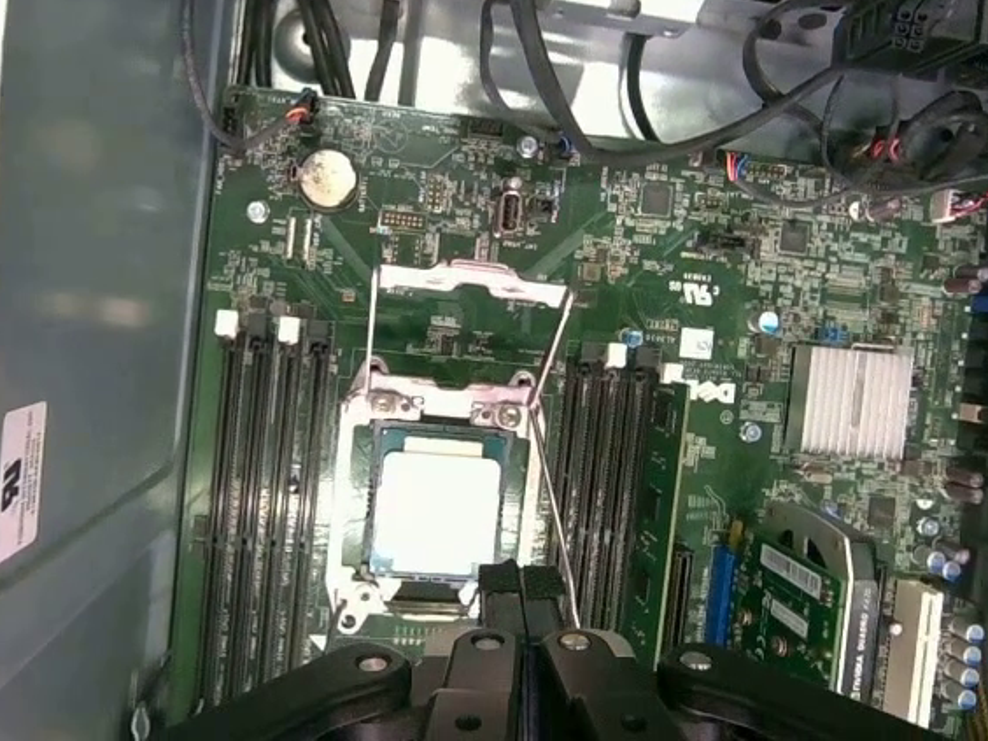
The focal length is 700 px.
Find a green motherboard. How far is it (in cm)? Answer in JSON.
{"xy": [344, 486], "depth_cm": 25.5}
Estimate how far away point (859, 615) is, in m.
0.206
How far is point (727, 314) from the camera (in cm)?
27.2
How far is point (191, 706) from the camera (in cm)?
24.8
